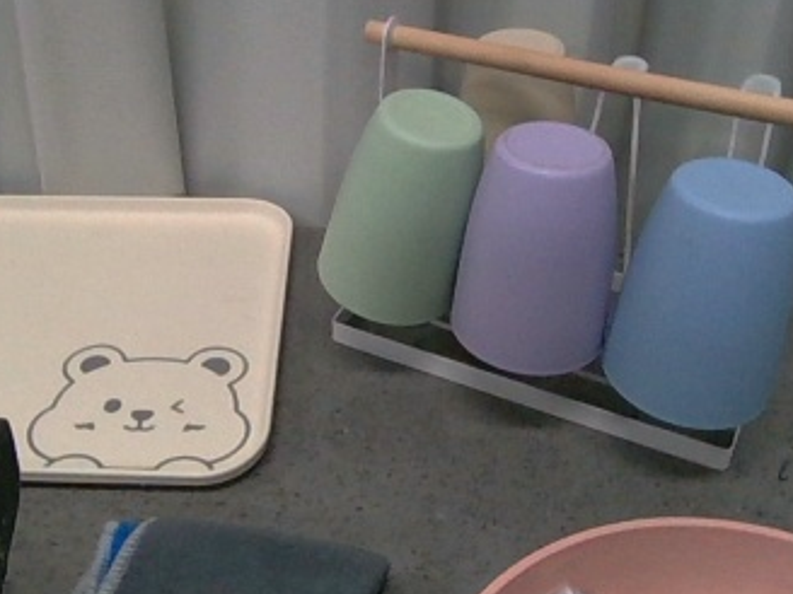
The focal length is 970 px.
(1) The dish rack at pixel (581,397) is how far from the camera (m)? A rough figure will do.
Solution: 0.50 m.
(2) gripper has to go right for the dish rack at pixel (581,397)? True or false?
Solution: True.
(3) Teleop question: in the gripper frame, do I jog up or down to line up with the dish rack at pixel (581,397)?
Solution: Down.
